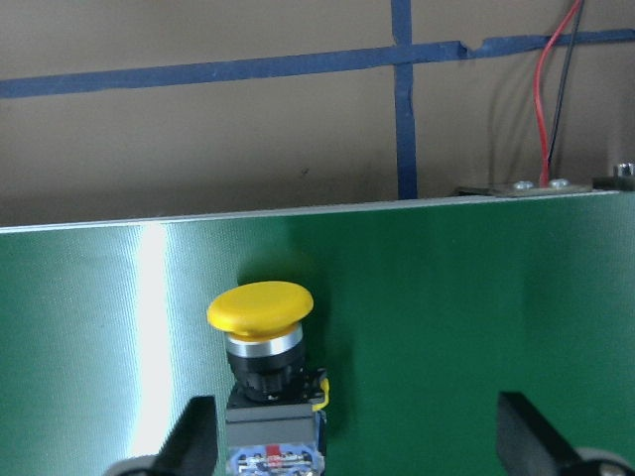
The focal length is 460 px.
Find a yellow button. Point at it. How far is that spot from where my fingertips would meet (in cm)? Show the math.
Where the fingertips would meet: at (353, 404), depth ≈ 16.0 cm
Yellow button: at (256, 309), depth ≈ 16.8 cm
Ahead = object depth - fingertip depth = 16.8 - 16.0 = 0.8 cm
Right of the fingertips ≈ -3.5 cm
Down from the fingertips ≈ -3.1 cm
Straight-line distance = sqrt(ahead^2 + right^2 + down^2) = sqrt(0.8^2 + (-3.5)^2 + (-3.1)^2) = 4.7 cm
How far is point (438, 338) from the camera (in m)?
0.19
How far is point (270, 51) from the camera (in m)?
0.24
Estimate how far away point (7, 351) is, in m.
0.20
